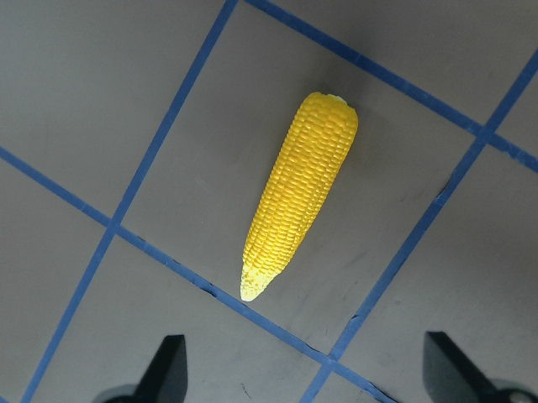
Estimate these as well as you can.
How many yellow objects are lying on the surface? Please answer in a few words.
One yellow object

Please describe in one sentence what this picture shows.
The picture shows a yellow ear of corn lying on a grey surface marked with crossing blue lines, with dark gripper fingers at the lower edge.

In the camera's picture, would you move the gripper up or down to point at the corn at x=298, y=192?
Up.

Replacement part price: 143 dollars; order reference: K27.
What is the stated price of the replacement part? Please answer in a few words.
143 dollars

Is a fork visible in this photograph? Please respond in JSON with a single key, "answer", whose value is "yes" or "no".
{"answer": "no"}

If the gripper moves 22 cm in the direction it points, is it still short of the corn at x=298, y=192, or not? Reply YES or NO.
NO.

